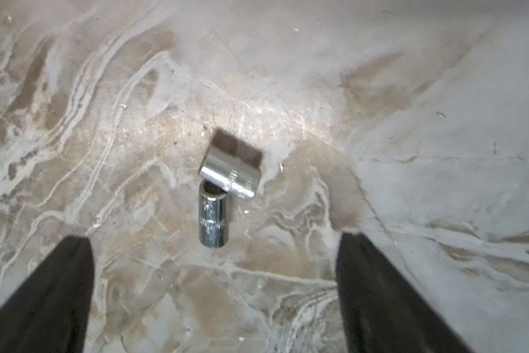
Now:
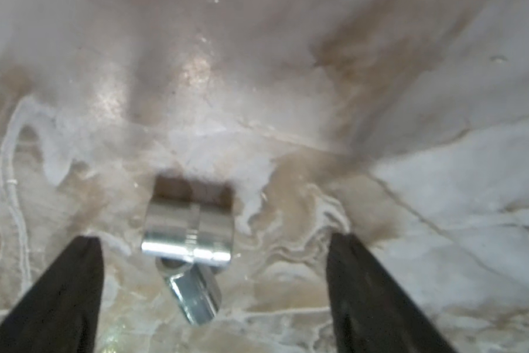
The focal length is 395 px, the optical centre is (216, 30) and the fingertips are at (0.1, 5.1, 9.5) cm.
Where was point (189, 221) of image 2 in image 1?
[233, 165]
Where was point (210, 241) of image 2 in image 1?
[244, 181]
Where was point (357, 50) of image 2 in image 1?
[365, 84]
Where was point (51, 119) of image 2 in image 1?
[171, 70]
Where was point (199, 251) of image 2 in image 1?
[235, 185]
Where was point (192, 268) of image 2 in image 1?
[223, 200]
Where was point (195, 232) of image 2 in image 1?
[236, 173]
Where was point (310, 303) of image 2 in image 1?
[283, 270]
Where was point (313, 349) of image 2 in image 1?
[271, 318]
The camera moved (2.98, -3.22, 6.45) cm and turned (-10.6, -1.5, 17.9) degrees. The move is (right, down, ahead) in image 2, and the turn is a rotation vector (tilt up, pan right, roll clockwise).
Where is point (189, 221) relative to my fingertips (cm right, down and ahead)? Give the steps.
Same point in image 1: (233, 165)
Lens distortion: small
Without the rotation = (233, 165) rotated by (10.6, 1.5, -17.9) degrees = (270, 76)
Disparity in y = 76 − 221 = -145 px
Pixels from centre = 76 − 30 = 46 px
Depth = (focal length × move down − pixels from centre × move ahead) ÷ disparity = (395 × (-3.22) − 46 × 6.45) ÷ (-145) = (-1271.9 − 296.7) ÷ (-145) = -1568.6 ÷ (-145) = 10.8 cm
Right of the camera ≈ -0.7 cm
Down from the camera ≈ 4.9 cm
Offset = (right, down, depth) − fingertips = (-0.7, 4.9, 10.8) − (0.1, 5.1, 9.5) = (-0.8, -0.2, 1.3) cm
Is that point where the fingertips would close? maybe
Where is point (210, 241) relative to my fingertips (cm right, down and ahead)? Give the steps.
Same point in image 1: (244, 181)
Lens distortion: small
Without the rotation = (244, 181) rotated by (10.6, 1.5, -17.9) degrees = (285, 87)
Disparity in y = 87 − 241 = -154 px
Pixels from centre = 87 − 30 = 57 px
Depth = (focal length × move down − pixels from centre × move ahead) ÷ disparity = (395 × (-3.22) − 57 × 6.45) ÷ (-154) = (-1271.9 − 367.65) ÷ (-154) = -1639.55 ÷ (-154) = 10.6 cm
Right of the camera ≈ -0.2 cm
Down from the camera ≈ 5.3 cm
Offset = (right, down, depth) − fingertips = (-0.2, 5.3, 10.6) − (0.1, 5.1, 9.5) = (-0.3, 0.2, 1.1) cm
Is that point where the fingertips would close? maybe
